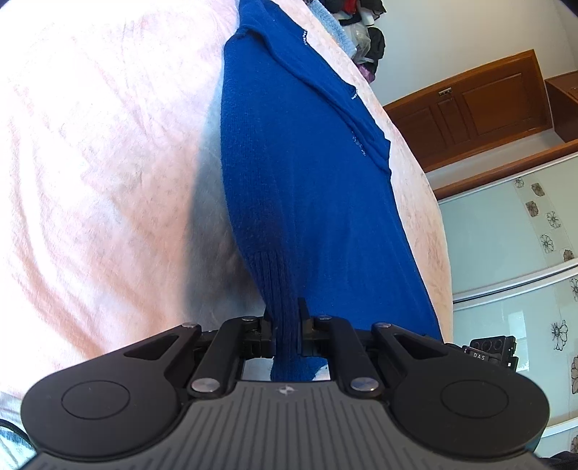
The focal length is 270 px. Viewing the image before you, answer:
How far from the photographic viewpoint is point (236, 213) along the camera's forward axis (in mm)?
167

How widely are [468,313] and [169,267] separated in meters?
1.43

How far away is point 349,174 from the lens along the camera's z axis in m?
0.38

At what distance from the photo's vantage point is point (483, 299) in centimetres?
107.8

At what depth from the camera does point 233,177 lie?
174 millimetres

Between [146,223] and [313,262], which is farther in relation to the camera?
[313,262]

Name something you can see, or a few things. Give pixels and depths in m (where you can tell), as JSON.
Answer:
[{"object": "blue knitted sweater", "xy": [289, 173], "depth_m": 0.255}, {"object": "flowered wardrobe", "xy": [523, 253]}, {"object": "wooden cabinet", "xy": [476, 105], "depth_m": 1.885}, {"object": "pink bed sheet", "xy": [101, 162], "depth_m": 0.132}]

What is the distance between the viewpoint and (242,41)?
26.1 cm

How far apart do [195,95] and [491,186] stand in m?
1.86

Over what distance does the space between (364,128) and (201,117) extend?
14.16 inches

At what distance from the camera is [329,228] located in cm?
28.6

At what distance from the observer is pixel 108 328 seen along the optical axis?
0.384 ft

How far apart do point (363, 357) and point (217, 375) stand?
0.137 ft

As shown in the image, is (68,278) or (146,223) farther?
(146,223)

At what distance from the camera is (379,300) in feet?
1.04

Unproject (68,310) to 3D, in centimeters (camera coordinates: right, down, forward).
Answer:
(-11.0, 3.5, 10.2)

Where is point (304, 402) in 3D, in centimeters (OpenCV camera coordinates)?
(0.4, 3.7, 5.4)

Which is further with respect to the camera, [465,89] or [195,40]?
[465,89]
